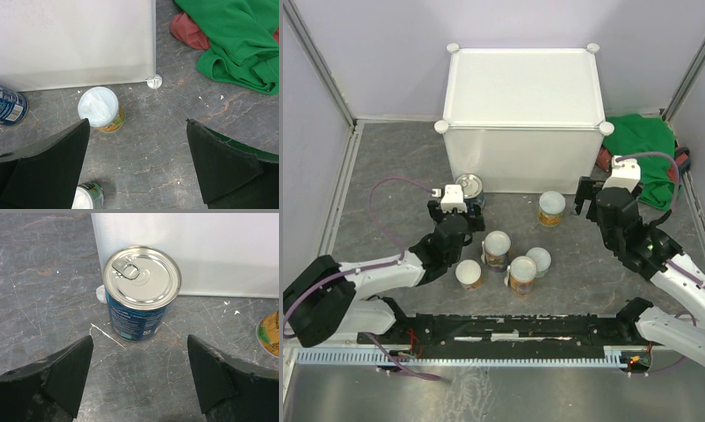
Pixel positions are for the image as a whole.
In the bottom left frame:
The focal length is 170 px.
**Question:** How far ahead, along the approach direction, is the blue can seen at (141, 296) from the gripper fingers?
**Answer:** Close to 4.7 cm.

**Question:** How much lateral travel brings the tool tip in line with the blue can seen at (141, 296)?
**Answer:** It's 0.2 cm to the right.

